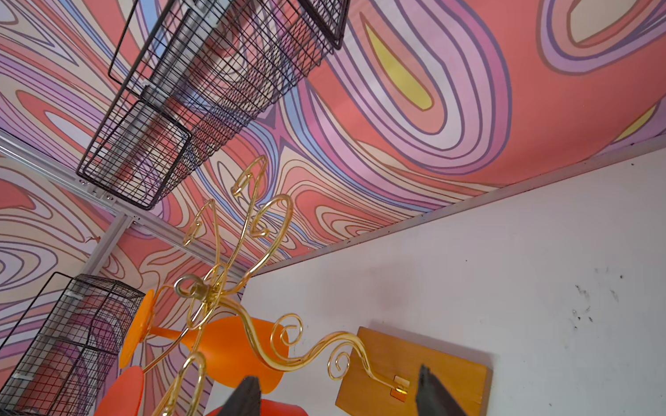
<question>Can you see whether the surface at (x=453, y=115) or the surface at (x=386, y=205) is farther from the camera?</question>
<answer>surface at (x=386, y=205)</answer>
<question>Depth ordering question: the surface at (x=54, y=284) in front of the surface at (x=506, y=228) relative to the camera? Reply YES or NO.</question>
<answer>NO</answer>
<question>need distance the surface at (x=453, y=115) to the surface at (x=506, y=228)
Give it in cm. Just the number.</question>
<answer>17.9</answer>
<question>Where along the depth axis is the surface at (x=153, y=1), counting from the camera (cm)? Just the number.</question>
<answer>41.0</answer>
